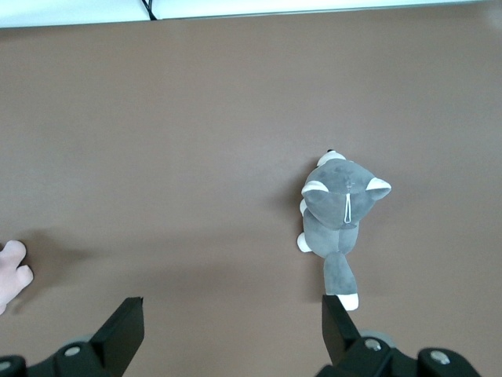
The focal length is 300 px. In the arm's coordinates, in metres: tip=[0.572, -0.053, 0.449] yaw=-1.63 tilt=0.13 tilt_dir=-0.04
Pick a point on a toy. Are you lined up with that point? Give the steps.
Toy: pixel (340, 192)
Spot straight below the gripper: (246, 223)
Error right in the picture ≈ 0.150 m
Error up in the picture ≈ 0.060 m
Picture right, in the arm's axes = (cos(yaw), sin(yaw)) = (cos(-1.63), sin(-1.63)) = (-0.059, -0.998)
Picture up, in the arm's axes = (-sin(yaw), cos(yaw)) = (0.998, -0.059)
Move = error right × picture right + error up × picture up = 0.150 × (-0.059, -0.998) + 0.060 × (0.998, -0.059) = (0.051, -0.153) m
Target = tip + move = (0.572, -0.053) + (0.051, -0.153) = (0.623, -0.206) m
Distance to move = √(0.051² + (-0.153)²) = 0.161 m
Lined up (within 0.02 m)? 0.161 ≥ 0.02, so no
